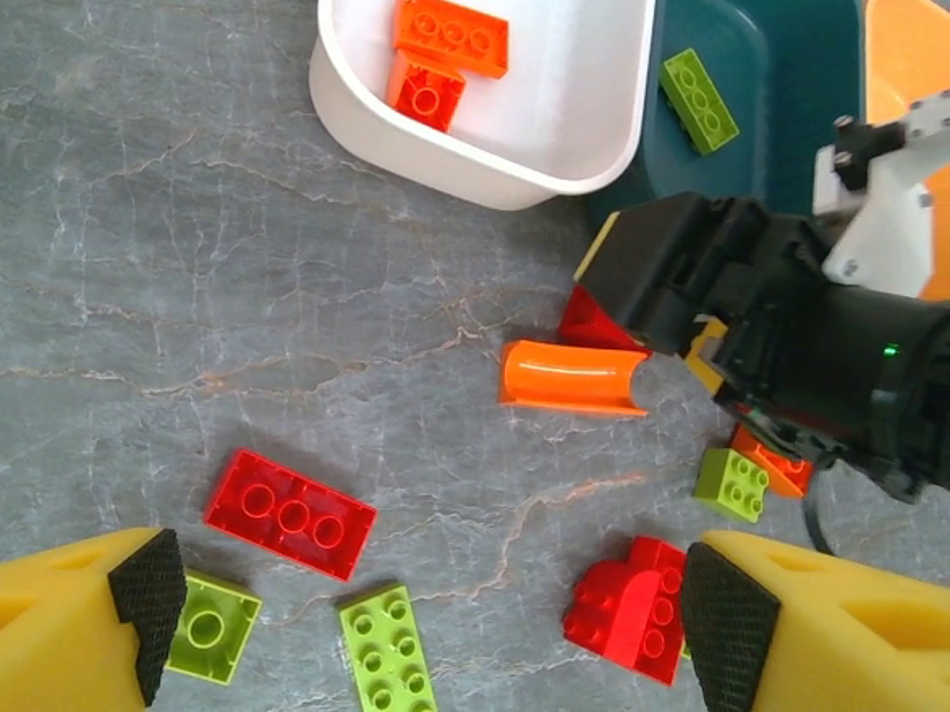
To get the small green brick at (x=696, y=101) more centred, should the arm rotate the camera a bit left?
no

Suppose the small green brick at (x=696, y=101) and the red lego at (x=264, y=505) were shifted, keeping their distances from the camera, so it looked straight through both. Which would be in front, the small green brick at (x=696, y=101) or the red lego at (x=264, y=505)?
the red lego

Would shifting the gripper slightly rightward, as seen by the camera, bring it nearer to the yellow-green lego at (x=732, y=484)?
yes

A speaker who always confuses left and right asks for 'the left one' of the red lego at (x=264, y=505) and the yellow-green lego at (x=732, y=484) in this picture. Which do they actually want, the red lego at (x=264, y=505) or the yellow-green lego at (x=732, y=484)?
the yellow-green lego

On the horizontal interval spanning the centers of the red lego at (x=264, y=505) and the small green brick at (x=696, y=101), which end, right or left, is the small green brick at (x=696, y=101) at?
right

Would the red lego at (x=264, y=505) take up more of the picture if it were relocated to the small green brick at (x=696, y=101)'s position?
no

